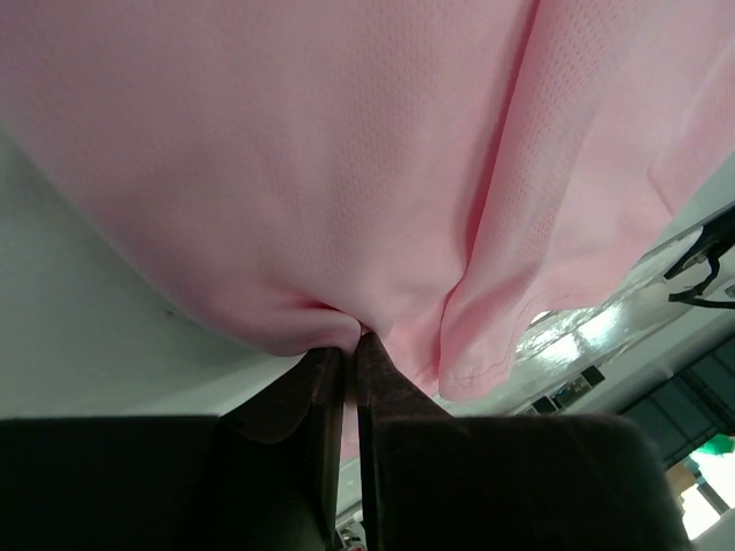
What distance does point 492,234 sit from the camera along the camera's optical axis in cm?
13.7

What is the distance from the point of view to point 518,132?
0.361ft

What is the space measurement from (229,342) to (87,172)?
0.208 ft

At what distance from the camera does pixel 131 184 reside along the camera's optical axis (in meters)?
0.069

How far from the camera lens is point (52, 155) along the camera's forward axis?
2.39 inches

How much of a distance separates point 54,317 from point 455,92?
0.290 ft

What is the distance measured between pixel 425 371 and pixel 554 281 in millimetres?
68

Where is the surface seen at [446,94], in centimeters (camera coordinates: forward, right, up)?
(9.2, 1.6, 3.9)

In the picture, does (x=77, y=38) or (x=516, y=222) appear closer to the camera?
(x=77, y=38)

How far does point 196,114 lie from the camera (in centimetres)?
6.7

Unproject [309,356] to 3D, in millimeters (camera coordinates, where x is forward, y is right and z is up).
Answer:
(113, -15, -19)

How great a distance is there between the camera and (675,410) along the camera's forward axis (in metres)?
1.832

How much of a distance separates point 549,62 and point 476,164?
2.9 centimetres

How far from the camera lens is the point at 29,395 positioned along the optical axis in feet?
0.304

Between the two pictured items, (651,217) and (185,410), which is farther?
(651,217)

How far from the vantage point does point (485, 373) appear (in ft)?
0.678

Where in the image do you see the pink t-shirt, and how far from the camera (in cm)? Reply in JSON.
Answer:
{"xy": [343, 150], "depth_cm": 8.7}

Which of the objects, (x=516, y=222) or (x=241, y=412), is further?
(x=516, y=222)
